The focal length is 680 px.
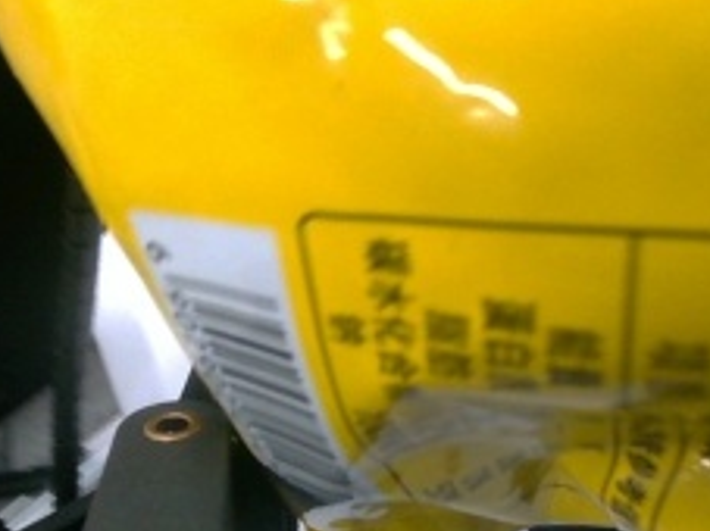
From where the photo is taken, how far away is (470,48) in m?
0.04

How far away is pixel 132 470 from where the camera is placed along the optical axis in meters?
0.07

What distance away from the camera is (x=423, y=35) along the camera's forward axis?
40 millimetres

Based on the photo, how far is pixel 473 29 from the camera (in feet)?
0.13

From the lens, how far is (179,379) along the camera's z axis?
0.30 meters

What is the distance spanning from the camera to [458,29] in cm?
4.0

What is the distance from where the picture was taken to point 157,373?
31.4 centimetres

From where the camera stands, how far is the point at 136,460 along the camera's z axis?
7.6 centimetres
